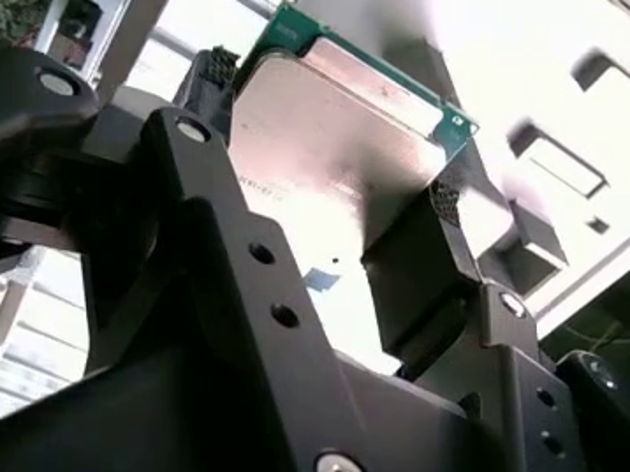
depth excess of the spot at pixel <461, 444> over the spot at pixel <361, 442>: 0.8 inches
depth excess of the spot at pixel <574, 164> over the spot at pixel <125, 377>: 12.8 inches
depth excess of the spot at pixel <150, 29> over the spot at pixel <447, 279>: 7.8 inches
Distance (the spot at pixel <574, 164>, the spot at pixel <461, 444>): 13.2 inches
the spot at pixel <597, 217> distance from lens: 17.4 inches
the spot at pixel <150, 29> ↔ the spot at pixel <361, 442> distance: 12.0 inches
